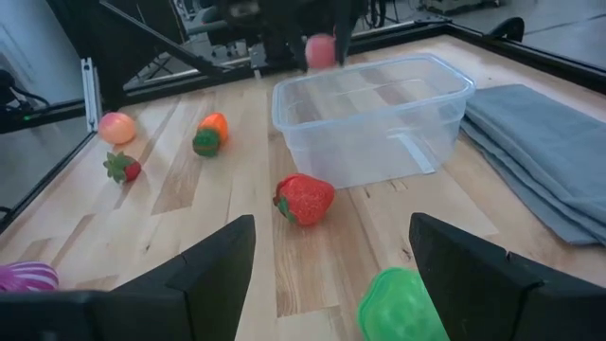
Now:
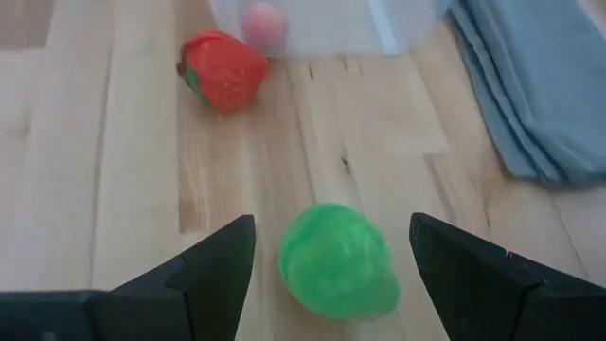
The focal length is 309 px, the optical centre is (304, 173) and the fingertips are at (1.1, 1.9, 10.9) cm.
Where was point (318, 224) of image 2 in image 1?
[384, 283]
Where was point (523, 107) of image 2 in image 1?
[557, 189]
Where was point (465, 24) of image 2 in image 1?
[483, 142]
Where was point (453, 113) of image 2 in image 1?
[494, 204]
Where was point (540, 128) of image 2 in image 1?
[581, 201]
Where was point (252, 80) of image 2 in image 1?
[324, 200]
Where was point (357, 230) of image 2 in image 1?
[417, 283]
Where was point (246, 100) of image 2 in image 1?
[322, 215]
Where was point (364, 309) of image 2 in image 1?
out of view
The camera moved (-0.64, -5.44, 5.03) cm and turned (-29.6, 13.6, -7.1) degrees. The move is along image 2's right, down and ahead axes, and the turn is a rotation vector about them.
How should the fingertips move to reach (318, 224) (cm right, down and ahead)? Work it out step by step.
In image 1: (384, 283)
Lens distortion: small
Corrected for the turn = (384, 283) rotated by (29.6, -13.6, 7.1) degrees = (302, 121)
Parallax in y = 121 - 224 = -103 px
Pixels from centre = 121 - 173 = -52 px
Depth = (focal length * move down - pixels from centre * move ahead) / parallax = (309 * (-5.44) - (-52) * 5.03) / (-103) = (-1680.96 - (-261.56)) / (-103) = -1419.4 / (-103) = 13.8 cm
Right of the camera = (x - centre x) * depth / focal length = (318 - 304) * 13.8 / 309 = 0.6 cm
Down from the camera = (y - centre y) * depth / focal length = (224 - 173) * 13.8 / 309 = 2.3 cm
Offset = (right, down, depth) - fingertips = (0.6, 2.3, 13.8) - (1.1, 1.9, 10.9) = (-0.5, 0.4, 2.9) cm
Would the fingertips close on that exact spot? no
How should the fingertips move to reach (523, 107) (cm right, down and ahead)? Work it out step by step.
In image 1: (557, 189)
Lens distortion: small
Corrected for the turn = (557, 189) rotated by (29.6, -13.6, 7.1) degrees = (473, 55)
Parallax in y = 55 - 107 = -52 px
Pixels from centre = 55 - 173 = -118 px
Depth = (focal length * move down - pixels from centre * move ahead) / parallax = (309 * (-5.44) - (-118) * 5.03) / (-52) = (-1680.96 - (-593.54)) / (-52) = -1087.42 / (-52) = 20.9 cm
Right of the camera ~ 15.0 cm
Down from the camera ~ -4.5 cm
Offset = (right, down, depth) - fingertips = (15.0, -4.5, 20.9) - (1.1, 1.9, 10.9) = (13.9, -6.4, 10.0) cm
Would the fingertips close on that exact spot? no
